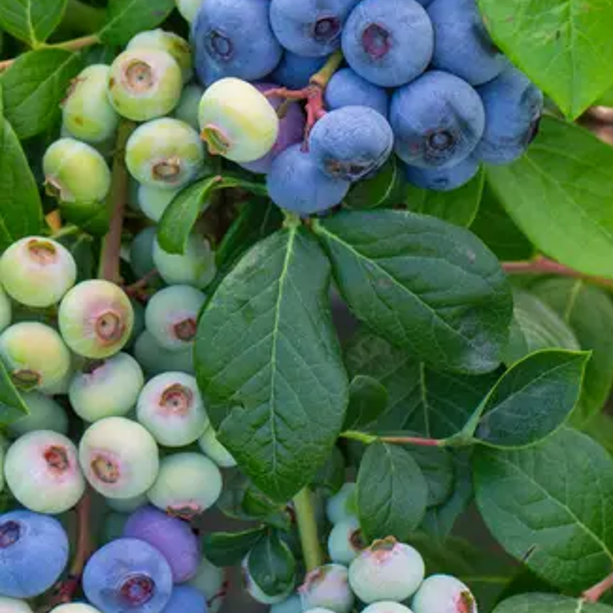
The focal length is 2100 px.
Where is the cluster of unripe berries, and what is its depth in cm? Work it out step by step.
Position in the image: (368, 593)
Edge pixels: (246, 581), (474, 600)
Span in the image = √((474 - 246)² + (600 - 581)²) = 229 px
Real span ≈ 3.9 cm
Distance from the camera = focal length · real span / span in the image = 2100 · 3.9 / 229 = 35.8 cm
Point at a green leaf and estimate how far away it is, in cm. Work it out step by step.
Position in the image: (274, 363)
Edge pixels: (272, 236), (280, 500)
Span in the image = √((280 - 272)² + (500 - 236)²) = 264 px
Real span ≈ 4.5 cm
Distance from the camera = focal length · real span / span in the image = 2100 · 4.5 / 264 = 35.8 cm
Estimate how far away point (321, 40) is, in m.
0.347
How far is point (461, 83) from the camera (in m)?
0.346
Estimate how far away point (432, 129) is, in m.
0.343
